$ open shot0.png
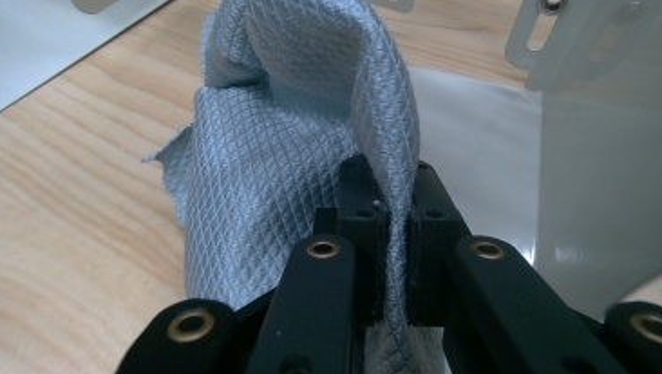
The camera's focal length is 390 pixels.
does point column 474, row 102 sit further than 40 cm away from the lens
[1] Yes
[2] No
[2] No

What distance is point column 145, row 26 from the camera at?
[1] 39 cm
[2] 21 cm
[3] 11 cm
[2] 21 cm

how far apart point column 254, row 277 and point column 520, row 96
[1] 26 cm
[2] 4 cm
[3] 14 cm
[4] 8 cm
[3] 14 cm

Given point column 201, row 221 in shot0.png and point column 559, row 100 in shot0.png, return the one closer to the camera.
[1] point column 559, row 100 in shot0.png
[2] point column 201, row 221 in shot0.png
[2] point column 201, row 221 in shot0.png

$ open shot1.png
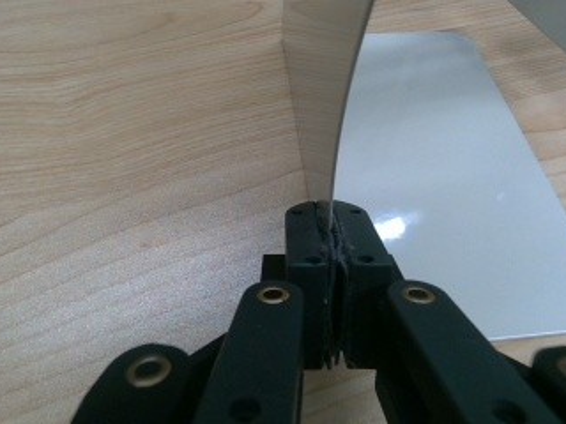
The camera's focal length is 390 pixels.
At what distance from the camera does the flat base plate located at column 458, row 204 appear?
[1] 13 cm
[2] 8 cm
[1] 13 cm

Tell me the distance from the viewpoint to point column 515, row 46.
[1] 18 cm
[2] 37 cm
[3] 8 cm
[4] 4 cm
[1] 18 cm

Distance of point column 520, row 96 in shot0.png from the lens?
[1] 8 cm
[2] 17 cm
[2] 17 cm

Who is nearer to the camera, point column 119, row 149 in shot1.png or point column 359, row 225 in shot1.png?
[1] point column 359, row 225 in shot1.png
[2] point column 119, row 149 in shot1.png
[1] point column 359, row 225 in shot1.png

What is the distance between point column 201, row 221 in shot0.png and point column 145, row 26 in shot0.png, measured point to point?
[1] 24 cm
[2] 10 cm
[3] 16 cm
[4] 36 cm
[3] 16 cm

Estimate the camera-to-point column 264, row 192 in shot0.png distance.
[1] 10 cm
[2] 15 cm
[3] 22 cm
[1] 10 cm

